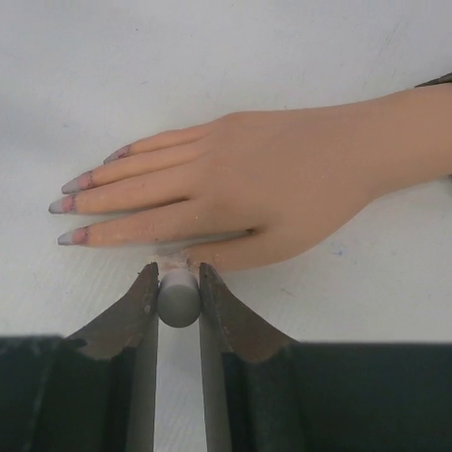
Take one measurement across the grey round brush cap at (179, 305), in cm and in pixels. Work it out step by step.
True size: about 2.1 cm
Opposite edges: (179, 267), (179, 328)
Apparent size = 328 - 267 = 61 px
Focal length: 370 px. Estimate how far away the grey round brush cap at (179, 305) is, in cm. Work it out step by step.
Depth = focal length * true size / apparent size = 370 * 2.1 / 61 = 12.7 cm
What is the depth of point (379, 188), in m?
0.180
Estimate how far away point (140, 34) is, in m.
0.248
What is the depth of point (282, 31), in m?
0.236
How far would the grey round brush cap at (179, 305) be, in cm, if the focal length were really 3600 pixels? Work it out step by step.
Depth = focal length * true size / apparent size = 3600 * 2.1 / 61 = 123.9 cm
